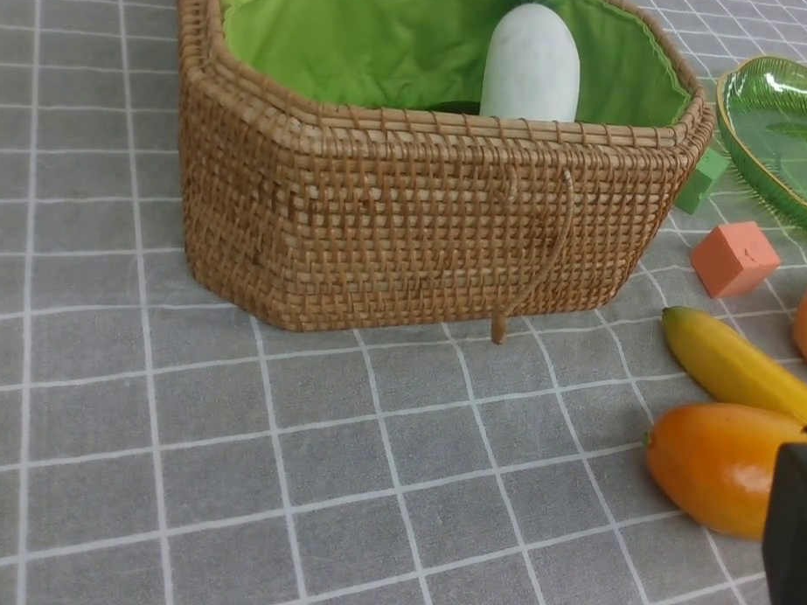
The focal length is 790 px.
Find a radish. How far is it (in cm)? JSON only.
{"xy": [532, 73], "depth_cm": 41.0}
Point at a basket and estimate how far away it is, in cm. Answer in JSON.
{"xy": [379, 217], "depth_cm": 37.2}
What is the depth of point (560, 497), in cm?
39.5
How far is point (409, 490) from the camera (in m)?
0.37
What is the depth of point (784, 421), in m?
0.40
